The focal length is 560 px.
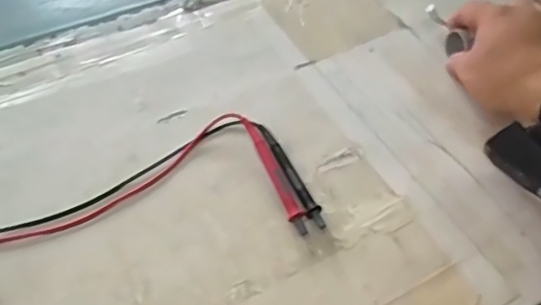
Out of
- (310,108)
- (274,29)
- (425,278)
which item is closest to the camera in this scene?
(425,278)

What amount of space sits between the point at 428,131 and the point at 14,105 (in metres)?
0.368

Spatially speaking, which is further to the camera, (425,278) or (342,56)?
(342,56)

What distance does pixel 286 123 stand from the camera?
493 mm

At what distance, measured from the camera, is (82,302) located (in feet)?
1.272

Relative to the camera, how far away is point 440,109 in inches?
20.28

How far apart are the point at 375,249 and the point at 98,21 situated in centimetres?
36.4

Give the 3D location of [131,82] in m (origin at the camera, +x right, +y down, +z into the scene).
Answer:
(-0.127, -0.064, 0.516)

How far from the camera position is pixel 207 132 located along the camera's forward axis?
1.585 feet

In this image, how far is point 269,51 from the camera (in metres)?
0.551

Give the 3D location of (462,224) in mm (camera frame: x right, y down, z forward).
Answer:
(153, 57, 441)

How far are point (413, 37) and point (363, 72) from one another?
0.076m

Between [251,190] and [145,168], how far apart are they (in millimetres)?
93

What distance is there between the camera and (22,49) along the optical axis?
21.46 inches

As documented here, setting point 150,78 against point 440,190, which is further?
point 150,78

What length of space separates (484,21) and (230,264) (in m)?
0.297

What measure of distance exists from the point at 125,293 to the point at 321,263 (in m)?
0.144

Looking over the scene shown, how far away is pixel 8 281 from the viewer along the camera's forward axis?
394 millimetres

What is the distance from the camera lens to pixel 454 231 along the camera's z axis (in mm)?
436

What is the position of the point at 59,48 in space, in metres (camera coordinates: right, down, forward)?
(-0.204, -0.100, 0.548)

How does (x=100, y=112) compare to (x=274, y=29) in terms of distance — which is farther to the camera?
(x=274, y=29)

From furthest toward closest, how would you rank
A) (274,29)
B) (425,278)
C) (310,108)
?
(274,29), (310,108), (425,278)

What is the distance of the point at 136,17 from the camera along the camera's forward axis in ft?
1.902
